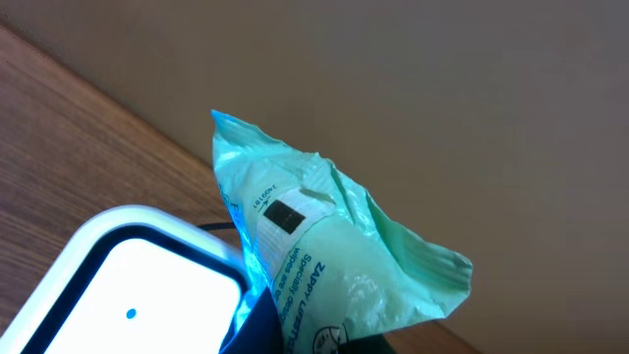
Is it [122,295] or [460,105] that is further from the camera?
[460,105]

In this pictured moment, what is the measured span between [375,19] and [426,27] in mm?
24

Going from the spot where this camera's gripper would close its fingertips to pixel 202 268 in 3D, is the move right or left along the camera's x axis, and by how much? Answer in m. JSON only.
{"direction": "left", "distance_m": 0.051}

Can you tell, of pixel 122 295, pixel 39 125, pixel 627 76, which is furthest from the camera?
pixel 39 125

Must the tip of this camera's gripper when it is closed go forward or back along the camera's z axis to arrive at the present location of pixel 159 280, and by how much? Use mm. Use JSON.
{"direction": "forward", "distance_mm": 43}

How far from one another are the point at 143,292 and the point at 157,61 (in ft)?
0.462

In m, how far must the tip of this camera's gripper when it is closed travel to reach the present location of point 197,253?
0.075

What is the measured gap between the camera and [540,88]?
0.163 meters

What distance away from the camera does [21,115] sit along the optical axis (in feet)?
0.621

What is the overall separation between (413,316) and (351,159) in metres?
0.165

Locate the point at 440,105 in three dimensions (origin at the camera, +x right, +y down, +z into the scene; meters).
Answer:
(0.074, -0.040, 0.183)

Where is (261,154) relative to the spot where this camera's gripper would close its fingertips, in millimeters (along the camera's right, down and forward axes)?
(-17, -42, 15)

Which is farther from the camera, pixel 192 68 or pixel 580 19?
pixel 192 68

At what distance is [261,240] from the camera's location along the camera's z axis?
0.087 m

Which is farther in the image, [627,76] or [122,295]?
[627,76]

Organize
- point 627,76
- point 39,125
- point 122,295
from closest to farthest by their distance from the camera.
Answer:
point 122,295 < point 627,76 < point 39,125

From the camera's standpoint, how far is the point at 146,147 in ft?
0.776

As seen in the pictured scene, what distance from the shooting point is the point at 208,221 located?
0.253 m

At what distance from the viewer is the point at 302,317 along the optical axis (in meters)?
0.073

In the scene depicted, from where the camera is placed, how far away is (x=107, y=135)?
220 mm

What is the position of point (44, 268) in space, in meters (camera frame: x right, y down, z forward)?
(-0.148, 0.051, 0.175)

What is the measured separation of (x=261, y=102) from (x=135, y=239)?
0.373 feet

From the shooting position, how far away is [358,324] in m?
0.065

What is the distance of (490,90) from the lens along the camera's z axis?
6.68 inches

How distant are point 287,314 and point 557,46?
16.9cm

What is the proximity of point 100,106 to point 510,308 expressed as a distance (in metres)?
0.441

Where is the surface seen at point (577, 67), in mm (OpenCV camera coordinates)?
(128, -52, 152)
